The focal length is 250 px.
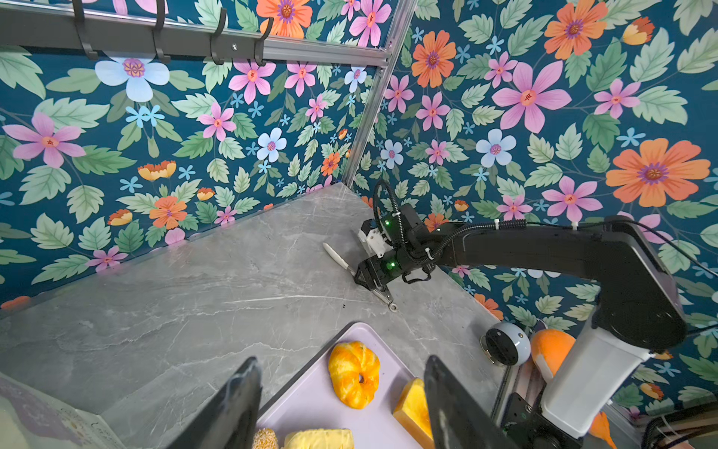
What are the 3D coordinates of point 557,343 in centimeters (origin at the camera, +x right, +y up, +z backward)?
(52.0, -26.5, -60.8)

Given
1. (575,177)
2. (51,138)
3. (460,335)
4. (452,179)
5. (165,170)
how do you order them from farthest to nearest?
1. (452,179)
2. (460,335)
3. (575,177)
4. (165,170)
5. (51,138)

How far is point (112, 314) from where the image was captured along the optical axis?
1.482 ft

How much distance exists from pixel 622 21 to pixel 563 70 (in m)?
0.088

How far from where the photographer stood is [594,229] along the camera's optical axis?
324 mm

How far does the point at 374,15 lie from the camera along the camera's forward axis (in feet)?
2.009

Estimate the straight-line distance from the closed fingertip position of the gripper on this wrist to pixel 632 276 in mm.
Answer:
383

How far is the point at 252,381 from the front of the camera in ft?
0.274

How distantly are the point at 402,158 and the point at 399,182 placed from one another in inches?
3.01

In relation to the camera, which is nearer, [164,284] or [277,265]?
[164,284]

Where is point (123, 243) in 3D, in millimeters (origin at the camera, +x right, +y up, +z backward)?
(-451, -31, -512)

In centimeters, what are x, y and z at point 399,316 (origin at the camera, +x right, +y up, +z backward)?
(13.5, -20.8, -62.4)

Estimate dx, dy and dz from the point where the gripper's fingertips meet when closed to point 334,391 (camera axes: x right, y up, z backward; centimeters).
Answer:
(-1.9, -23.9, -37.8)

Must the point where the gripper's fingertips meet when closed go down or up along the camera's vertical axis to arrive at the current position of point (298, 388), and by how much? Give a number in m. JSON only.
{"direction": "down", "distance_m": 0.226}

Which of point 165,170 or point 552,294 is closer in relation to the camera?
point 165,170

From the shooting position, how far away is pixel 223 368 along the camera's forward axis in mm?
448

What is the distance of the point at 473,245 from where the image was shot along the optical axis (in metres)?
0.423

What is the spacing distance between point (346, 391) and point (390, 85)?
29.78 inches

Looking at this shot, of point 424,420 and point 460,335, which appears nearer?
point 424,420

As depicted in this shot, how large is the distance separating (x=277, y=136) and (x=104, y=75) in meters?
0.326

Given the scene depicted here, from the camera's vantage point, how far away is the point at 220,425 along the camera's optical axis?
64mm

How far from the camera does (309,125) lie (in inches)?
27.01

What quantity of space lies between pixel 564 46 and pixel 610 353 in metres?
0.515

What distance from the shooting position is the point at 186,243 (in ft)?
1.925

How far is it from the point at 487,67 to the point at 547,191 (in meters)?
0.304

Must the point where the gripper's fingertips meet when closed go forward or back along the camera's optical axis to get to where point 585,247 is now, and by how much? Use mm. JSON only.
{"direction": "forward", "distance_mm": 222}

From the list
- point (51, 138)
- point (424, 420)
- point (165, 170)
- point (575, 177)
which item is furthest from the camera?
point (575, 177)
